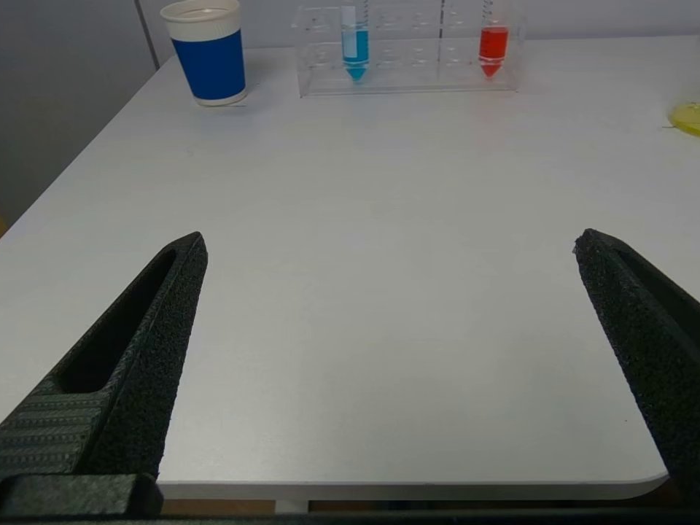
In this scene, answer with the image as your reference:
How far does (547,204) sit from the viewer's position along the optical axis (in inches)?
13.93

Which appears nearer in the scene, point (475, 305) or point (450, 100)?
point (475, 305)

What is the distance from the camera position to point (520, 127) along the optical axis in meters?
0.443

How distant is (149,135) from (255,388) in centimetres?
33.4

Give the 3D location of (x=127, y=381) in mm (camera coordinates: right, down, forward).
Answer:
(-37, 20, 78)

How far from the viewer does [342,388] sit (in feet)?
0.813

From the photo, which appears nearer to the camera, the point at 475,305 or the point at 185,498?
the point at 185,498

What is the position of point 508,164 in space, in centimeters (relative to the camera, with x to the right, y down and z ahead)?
(13.5, -8.4, 39.7)

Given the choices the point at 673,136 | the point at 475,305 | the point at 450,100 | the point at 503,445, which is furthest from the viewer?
the point at 450,100

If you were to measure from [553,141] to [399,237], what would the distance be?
0.196m

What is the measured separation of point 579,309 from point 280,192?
23.9 cm

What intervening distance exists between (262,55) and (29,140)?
521 millimetres

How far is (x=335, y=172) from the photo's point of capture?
40.3 centimetres

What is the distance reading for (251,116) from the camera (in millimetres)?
494

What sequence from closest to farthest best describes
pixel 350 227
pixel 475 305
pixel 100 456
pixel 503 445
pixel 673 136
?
pixel 100 456 < pixel 503 445 < pixel 475 305 < pixel 350 227 < pixel 673 136

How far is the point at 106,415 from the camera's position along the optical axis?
0.071 meters

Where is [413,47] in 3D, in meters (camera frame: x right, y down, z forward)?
(0.081, -0.274, 0.593)

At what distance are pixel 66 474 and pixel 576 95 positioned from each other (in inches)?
21.72

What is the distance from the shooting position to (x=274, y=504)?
8.67 inches

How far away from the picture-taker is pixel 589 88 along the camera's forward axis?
0.503 meters

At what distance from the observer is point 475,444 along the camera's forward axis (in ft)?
0.725

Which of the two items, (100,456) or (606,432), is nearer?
(100,456)

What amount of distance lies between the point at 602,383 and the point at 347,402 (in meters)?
0.132
